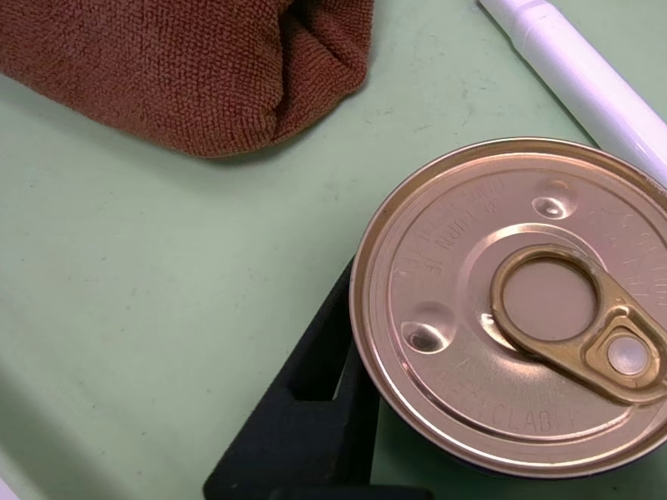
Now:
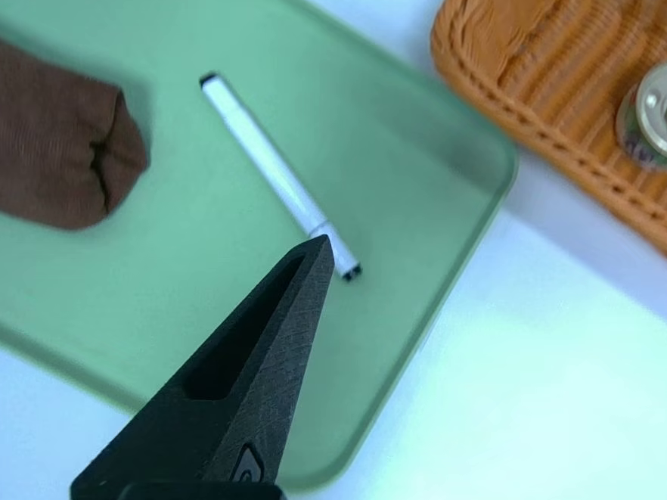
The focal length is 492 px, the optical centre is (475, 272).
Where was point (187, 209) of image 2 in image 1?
[422, 164]
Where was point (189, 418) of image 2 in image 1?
on the gripper
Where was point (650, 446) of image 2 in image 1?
out of view
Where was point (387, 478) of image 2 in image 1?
out of view
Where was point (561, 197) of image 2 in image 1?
out of view
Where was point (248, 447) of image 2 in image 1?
on the gripper
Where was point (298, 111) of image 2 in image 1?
[630, 40]
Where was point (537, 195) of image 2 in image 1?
out of view
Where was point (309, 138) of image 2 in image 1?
[653, 79]
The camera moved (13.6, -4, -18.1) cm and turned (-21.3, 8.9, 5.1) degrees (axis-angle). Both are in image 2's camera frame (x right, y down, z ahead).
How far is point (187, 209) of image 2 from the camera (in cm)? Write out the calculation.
In image 1: (422, 164)
Lens distortion: small
With the camera's turn undone = (422, 164) rotated by (21.3, -8.9, -5.1) degrees = (304, -54)
Parallax in y = -54 − 209 = -263 px
Pixels from centre = -54 − 272 = -326 px
Depth = (focal length × move down − pixels from centre × move ahead) ÷ parallax = (492 × (-4) − (-326) × (-18.1)) ÷ (-263) = (-1968 − 5900.6) ÷ (-263) = -7868.6 ÷ (-263) = 29.9 cm
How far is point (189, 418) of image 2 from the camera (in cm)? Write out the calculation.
In image 1: it moves with the camera, so can't triangulate
Estimated depth ≈ 6.8 cm
